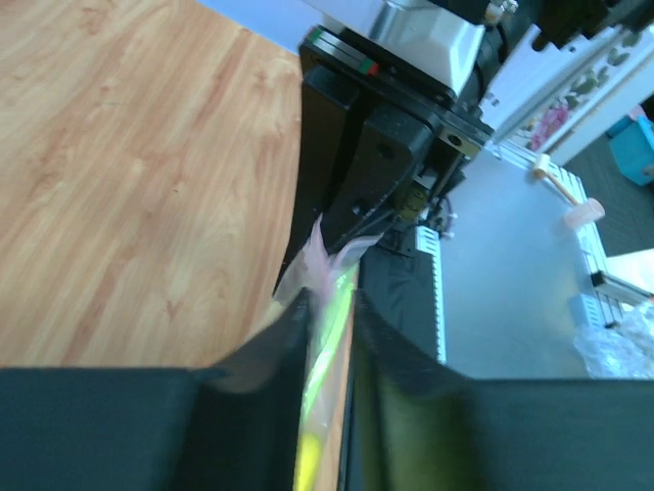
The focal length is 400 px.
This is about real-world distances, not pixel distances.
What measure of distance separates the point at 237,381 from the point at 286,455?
1.6 cm

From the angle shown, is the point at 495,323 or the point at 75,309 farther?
the point at 495,323

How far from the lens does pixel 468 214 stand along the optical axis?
69.7 centimetres

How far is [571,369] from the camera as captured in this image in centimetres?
62.7

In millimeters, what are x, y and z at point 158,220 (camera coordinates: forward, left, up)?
(435, 191, 31)

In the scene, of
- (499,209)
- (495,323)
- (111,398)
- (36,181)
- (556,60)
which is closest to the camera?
(111,398)

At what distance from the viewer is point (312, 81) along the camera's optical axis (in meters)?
0.142

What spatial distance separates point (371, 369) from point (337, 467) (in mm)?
374

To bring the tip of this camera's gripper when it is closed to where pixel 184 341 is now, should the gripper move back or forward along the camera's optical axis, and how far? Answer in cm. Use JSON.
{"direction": "forward", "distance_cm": 23.9}

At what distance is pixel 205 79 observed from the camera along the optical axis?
567 millimetres

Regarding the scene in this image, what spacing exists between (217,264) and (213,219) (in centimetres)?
5.8

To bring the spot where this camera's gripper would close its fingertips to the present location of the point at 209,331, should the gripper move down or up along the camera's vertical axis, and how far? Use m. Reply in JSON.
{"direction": "down", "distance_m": 0.064}

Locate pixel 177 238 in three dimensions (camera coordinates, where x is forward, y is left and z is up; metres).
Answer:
(0.434, 0.171, 0.011)

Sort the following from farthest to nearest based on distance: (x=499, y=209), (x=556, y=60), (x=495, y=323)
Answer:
(x=499, y=209) > (x=495, y=323) > (x=556, y=60)

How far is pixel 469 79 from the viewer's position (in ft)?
0.550

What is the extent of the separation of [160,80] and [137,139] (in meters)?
0.112

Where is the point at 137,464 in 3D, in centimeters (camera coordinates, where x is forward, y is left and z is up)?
(2.9, 1.4, -1.6)

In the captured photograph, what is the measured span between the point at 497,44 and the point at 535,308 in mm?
582

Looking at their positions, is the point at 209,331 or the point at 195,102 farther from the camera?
the point at 195,102

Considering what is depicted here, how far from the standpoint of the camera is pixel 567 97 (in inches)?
35.16

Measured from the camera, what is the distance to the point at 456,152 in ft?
0.541

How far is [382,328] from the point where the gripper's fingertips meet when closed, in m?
0.044

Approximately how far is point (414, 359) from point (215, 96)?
56.1cm

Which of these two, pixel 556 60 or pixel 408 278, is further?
pixel 408 278

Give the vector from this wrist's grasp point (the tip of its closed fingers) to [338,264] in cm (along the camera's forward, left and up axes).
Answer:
(4.0, -0.3, 1.3)

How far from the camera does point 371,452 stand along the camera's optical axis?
62 millimetres

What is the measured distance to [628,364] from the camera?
622 millimetres
